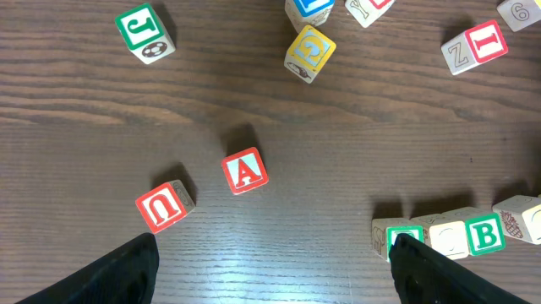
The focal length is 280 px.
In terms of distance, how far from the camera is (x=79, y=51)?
0.798 feet

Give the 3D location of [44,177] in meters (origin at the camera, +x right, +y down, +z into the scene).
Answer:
(-0.200, 0.022, 0.238)

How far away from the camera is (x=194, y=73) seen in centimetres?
24.6

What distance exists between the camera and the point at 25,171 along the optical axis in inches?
9.36

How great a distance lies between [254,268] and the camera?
243 millimetres

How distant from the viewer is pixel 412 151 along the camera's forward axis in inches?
9.91

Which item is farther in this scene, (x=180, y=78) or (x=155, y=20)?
(x=180, y=78)

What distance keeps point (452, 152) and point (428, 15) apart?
0.429 ft

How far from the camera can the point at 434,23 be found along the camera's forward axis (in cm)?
25.6

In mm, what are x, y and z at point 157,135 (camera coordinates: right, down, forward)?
(-102, -15, 243)

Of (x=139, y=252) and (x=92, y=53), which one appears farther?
(x=92, y=53)

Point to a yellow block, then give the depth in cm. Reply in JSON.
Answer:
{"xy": [309, 51], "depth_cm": 21.9}

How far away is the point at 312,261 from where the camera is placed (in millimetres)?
245

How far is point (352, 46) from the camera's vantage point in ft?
0.83

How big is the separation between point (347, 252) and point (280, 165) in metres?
0.10

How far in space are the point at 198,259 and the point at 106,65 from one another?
7.55 inches

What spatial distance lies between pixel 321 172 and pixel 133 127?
172 millimetres

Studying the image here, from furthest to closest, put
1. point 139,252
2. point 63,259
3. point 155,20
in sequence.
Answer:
point 63,259 → point 155,20 → point 139,252
